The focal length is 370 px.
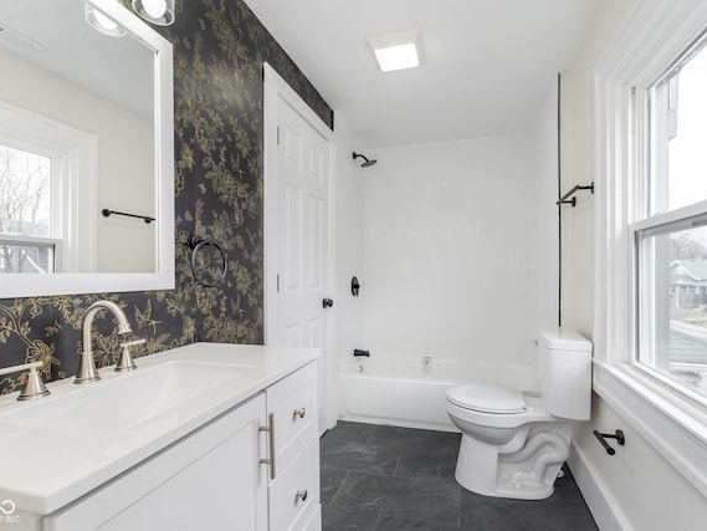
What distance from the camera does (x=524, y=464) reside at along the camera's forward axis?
1.92 meters

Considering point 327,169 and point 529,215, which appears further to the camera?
point 529,215

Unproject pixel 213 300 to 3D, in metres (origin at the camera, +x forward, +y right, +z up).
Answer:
(1.49, -0.55, -0.14)

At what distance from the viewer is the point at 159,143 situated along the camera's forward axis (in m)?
1.23

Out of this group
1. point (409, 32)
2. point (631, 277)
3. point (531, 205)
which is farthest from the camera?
point (531, 205)

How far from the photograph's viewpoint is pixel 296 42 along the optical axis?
6.54 ft

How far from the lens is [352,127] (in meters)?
3.11

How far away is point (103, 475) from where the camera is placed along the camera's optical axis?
0.53m

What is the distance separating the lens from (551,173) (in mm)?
2440

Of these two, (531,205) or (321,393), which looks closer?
(321,393)

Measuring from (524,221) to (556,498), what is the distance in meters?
2.11

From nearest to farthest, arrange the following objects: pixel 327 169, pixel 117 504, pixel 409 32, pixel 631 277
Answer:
pixel 117 504, pixel 631 277, pixel 409 32, pixel 327 169

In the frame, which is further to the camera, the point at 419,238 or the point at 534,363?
the point at 419,238

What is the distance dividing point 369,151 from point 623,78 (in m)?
2.35

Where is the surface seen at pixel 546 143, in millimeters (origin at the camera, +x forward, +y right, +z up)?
(2584, 1358, 857)

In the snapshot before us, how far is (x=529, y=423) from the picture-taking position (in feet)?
6.04

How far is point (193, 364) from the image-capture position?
44.3 inches

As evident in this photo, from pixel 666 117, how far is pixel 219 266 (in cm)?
177

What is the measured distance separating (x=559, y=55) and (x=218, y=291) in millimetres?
2172

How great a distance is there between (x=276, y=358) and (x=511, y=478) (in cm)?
151

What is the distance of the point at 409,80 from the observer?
232 centimetres

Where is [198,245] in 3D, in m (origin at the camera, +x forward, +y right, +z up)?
(1.33, -0.54, 0.07)

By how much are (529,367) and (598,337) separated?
1.52 m
